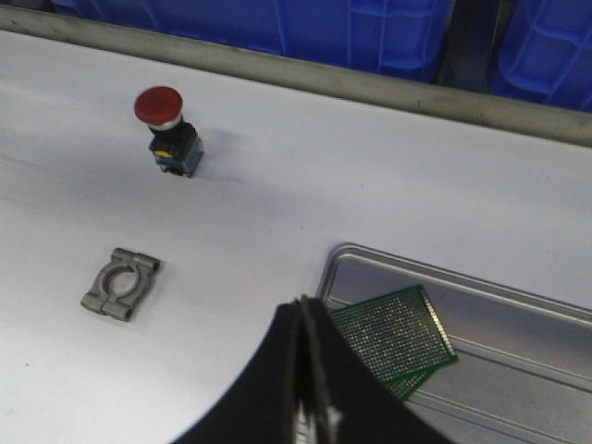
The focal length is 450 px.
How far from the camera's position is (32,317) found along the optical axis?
1.136 feet

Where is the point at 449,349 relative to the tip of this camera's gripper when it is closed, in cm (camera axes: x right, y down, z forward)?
(10.3, 6.3, 19.8)

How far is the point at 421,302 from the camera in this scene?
335mm

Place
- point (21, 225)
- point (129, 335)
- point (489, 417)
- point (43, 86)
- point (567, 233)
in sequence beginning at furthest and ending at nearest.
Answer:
point (43, 86)
point (21, 225)
point (567, 233)
point (129, 335)
point (489, 417)

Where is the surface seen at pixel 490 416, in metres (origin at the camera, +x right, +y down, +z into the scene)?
(0.123, 0.131, 0.294)

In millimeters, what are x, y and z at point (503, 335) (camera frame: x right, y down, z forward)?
(143, 86, 321)

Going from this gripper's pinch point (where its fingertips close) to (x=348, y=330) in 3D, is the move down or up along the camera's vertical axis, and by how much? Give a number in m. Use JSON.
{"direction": "down", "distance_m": 0.053}

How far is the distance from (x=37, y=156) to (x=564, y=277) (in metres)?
0.465

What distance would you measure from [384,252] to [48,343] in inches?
10.21

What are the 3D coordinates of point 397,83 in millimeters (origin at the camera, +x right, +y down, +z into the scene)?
(87, -115, 405)

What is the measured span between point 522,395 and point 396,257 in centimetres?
12.2

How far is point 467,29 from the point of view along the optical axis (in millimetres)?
415

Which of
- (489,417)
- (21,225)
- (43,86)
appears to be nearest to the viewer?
(489,417)

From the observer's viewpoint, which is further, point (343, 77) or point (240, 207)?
point (343, 77)

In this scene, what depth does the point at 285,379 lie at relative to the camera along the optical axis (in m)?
0.078

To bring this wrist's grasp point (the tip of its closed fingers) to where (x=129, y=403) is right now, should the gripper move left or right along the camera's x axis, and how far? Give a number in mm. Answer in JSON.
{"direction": "left", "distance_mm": 117}

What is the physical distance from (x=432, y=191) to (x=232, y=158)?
7.12 inches

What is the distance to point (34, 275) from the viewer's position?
366 mm

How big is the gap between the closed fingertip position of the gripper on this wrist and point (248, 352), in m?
0.222

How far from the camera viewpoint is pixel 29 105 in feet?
1.529

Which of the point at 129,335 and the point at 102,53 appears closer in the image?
the point at 129,335

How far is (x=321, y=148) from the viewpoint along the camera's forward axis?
1.375 ft

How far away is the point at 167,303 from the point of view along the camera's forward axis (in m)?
0.348

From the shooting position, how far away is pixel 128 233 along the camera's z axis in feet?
1.254

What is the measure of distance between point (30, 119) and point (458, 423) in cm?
46.4

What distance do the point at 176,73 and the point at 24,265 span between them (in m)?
0.236

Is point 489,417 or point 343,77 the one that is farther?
point 343,77
